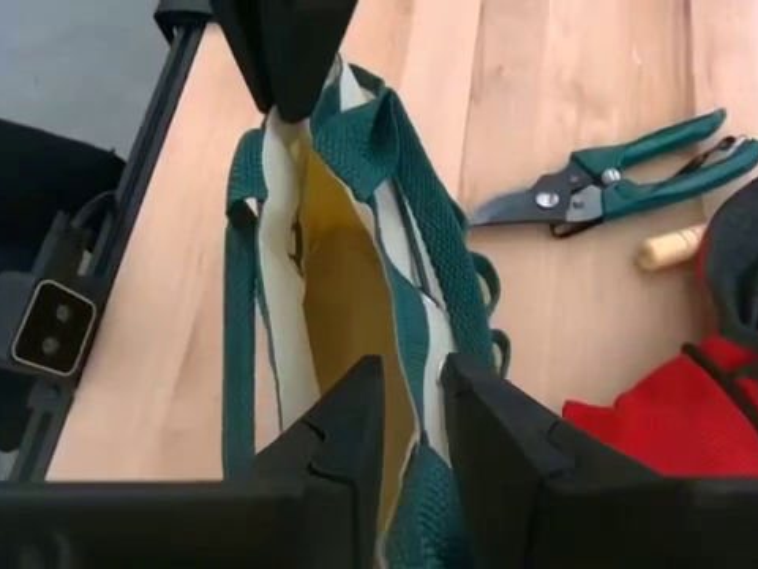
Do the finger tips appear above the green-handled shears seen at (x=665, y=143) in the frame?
No.
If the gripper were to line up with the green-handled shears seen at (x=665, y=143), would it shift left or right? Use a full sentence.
The green-handled shears seen at (x=665, y=143) lies to the gripper's right.
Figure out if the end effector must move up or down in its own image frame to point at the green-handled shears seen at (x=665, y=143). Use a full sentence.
To aim directly at the green-handled shears seen at (x=665, y=143), the end effector must shift, in its own camera frame, up.
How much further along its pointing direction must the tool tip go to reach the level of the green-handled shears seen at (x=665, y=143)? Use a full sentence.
For the fingertips to be even with the green-handled shears seen at (x=665, y=143), the arm must advance 211 mm.
